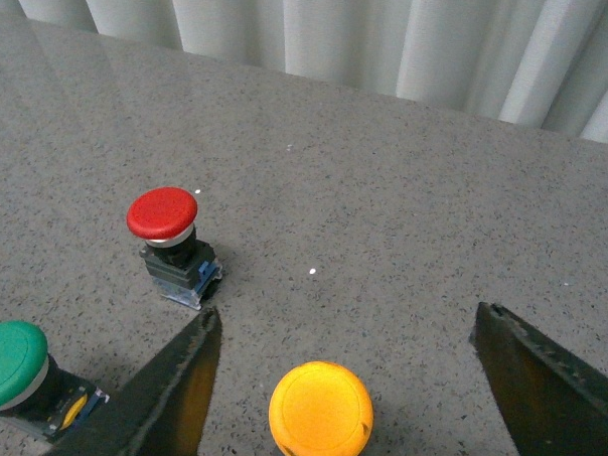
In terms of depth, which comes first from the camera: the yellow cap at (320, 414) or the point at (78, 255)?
Looking at the yellow cap at (320, 414) and the point at (78, 255), what sits nearer the lens is the yellow cap at (320, 414).

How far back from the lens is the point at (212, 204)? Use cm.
The camera is separated from the point at (212, 204) by 33.5 cm.

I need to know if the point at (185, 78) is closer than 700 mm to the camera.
yes

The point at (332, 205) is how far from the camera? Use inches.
Relative to the camera, the point at (332, 205) sits at a depth of 13.1 in.

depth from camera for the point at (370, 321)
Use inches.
The point at (370, 321) appears at a camera distance of 10.2 in.

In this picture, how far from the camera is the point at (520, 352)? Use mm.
Relative to the camera, the point at (520, 352) sits at a depth of 85 mm.

